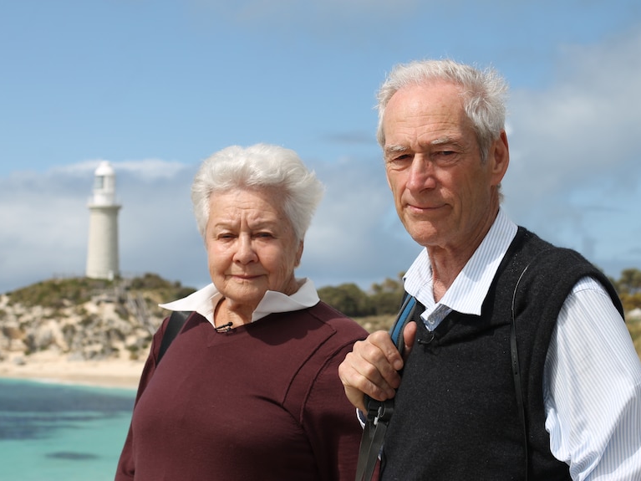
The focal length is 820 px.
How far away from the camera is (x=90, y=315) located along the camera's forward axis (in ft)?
132

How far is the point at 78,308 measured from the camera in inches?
1620

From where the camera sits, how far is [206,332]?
2951 mm

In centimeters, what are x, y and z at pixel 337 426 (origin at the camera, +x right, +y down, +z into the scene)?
(5, 59, 261)

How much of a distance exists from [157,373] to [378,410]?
125 cm

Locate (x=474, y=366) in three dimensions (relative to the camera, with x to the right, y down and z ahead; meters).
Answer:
(0.32, 0.27, 1.73)

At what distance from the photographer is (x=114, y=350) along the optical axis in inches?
1523

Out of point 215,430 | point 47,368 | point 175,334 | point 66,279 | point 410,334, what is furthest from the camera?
point 66,279

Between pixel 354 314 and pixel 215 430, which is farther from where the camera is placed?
pixel 354 314

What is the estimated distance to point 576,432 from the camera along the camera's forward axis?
1.58 meters

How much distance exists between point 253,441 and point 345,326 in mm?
503

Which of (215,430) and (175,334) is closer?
(215,430)

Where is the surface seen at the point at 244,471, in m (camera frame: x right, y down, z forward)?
(-0.24, 0.73, 2.59)

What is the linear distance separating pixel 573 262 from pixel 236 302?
143 centimetres

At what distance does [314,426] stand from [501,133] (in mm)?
1177

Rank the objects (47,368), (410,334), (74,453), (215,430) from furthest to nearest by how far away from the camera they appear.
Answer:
(47,368) > (74,453) > (215,430) > (410,334)

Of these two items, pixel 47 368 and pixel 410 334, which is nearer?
pixel 410 334

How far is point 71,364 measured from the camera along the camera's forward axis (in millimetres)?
37811

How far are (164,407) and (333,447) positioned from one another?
0.60 meters

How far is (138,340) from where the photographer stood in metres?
39.0

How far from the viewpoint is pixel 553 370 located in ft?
5.35

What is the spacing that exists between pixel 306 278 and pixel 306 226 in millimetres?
231

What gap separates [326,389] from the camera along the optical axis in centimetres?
262
